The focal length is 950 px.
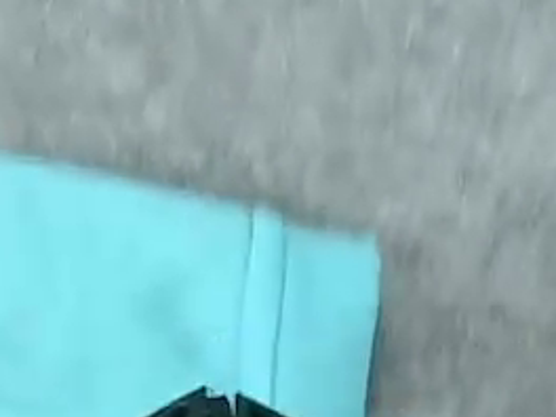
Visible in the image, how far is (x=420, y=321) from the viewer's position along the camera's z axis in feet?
0.663

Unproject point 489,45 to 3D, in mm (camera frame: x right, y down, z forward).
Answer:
(45, -34, 207)

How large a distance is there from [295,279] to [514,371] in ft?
0.175

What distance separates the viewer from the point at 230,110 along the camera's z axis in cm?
19.7

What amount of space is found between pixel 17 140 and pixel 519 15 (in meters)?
0.107

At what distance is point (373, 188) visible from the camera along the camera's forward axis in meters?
0.201

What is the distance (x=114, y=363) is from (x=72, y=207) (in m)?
0.032

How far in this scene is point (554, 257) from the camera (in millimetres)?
207

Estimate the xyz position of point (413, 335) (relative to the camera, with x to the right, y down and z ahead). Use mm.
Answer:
(29, 27, 202)

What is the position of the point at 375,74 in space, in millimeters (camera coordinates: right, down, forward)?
(20, -28, 203)

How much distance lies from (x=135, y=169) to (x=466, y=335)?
0.078 meters

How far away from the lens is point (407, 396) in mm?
201

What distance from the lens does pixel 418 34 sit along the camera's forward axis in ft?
0.670

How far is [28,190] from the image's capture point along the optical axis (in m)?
0.189

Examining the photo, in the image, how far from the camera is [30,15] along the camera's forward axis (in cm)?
19.1

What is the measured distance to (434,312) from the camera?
0.203 metres

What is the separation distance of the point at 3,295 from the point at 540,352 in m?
0.113

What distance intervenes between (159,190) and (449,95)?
65mm
